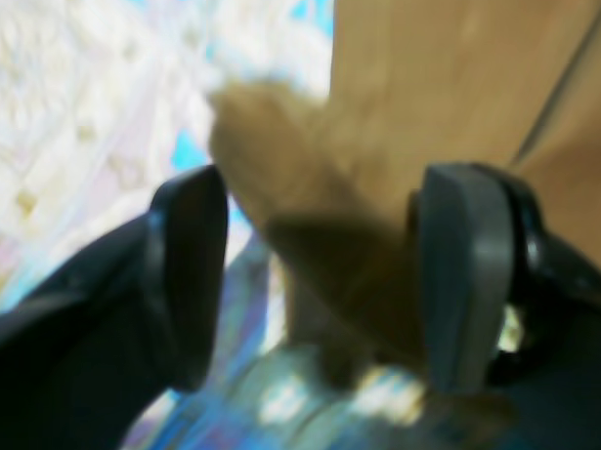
please estimate depth for the surface at <32, 153>
Give it in inches.
Answer: ~8.2 in.
Let me check the distance from the surface at <32, 153> to the surface at <253, 58>. Give it in inches.
Answer: ~3.6 in.
Distance of the surface at <41, 4> relative to the surface at <289, 251> (inches)?
Answer: ~5.3 in.
Does the surface at <91, 344> appear deeper in the image than the surface at <289, 251>?
Answer: No.
From where this photo was taken, how far away is the surface at <6, 175> (inches)?
Answer: ~8.3 in.
Would you say the surface at <253, 58> or the surface at <72, 414> is farther from the camera?
Answer: The surface at <253, 58>.
